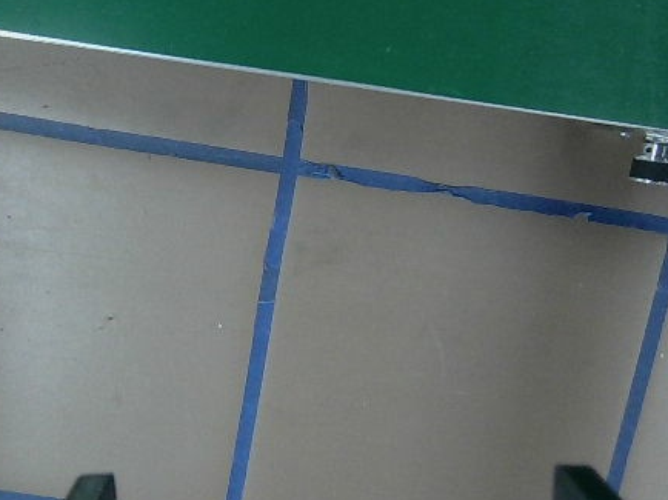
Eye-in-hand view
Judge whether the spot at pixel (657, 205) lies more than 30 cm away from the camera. yes
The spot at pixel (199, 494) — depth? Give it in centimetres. Roughly 46.3 cm.
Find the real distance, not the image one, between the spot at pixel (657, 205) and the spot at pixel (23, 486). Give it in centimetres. Around 43.4 cm.
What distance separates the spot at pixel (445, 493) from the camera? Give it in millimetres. Depth: 475 mm.
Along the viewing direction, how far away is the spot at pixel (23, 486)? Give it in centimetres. Looks like 45.4 cm.
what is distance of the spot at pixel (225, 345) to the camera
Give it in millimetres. It's roughly 445 mm from the lens.
